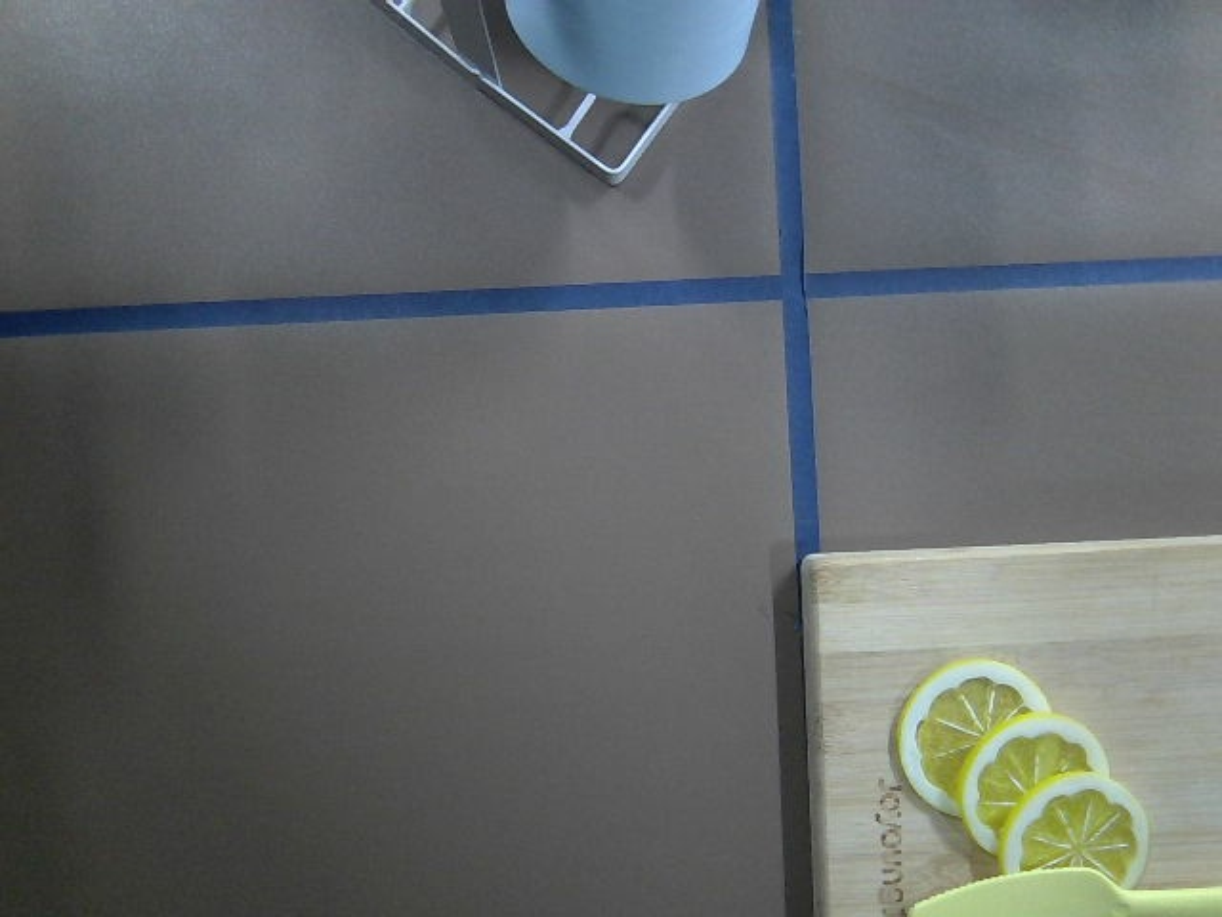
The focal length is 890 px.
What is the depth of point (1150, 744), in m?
0.339
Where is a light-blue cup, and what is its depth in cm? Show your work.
Position in the image: (642, 52)
Opposite edges: (531, 52), (743, 52)
Span in the image = 743 - 531 = 212 px
True span ≈ 6.1 cm
Depth = focal length · true span / span in the image = 890 · 6.1 / 212 = 25.6 cm
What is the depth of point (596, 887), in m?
0.346
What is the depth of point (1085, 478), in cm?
35.4
